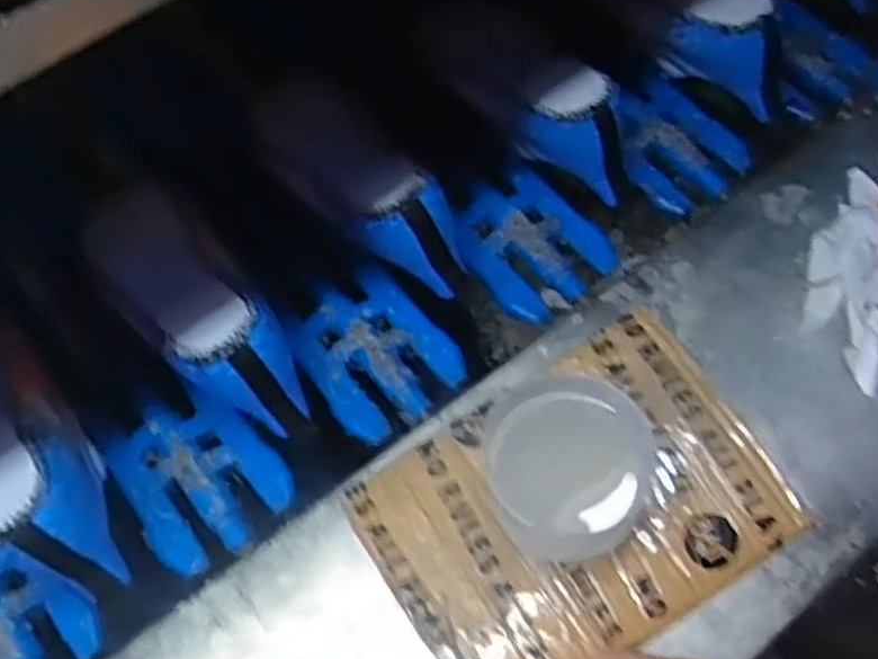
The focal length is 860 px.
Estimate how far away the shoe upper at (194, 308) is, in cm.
57.1
